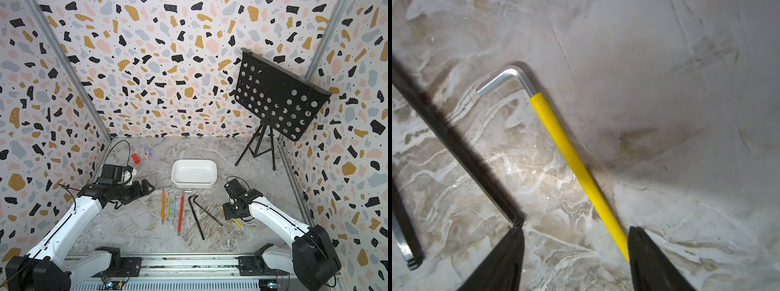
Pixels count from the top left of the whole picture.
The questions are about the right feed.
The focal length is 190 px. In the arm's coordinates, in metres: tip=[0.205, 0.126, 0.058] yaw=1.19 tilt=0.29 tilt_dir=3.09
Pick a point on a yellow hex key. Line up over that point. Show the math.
Yellow hex key: at (574, 161)
Going straight down, the gripper lands at: (583, 191)
Gap right in the picture ≈ -0.007 m
Gap up in the picture ≈ 0.023 m
Picture right, in the arm's axes = (cos(yaw), sin(yaw)) = (cos(1.19), sin(1.19)) = (0.372, 0.928)
Picture up, in the arm's axes = (-sin(yaw), cos(yaw)) = (-0.928, 0.372)
Move = gap right * picture right + gap up * picture up = -0.007 * (0.372, 0.928) + 0.023 * (-0.928, 0.372) = (-0.024, 0.002) m
Target = tip + move = (0.205, 0.126) + (-0.024, 0.002) = (0.181, 0.128) m
Length of the move = sqrt((-0.024)^2 + 0.002^2) = 0.024 m
Already lined up (within 0.02 m)? 0.024 >= 0.02, so no
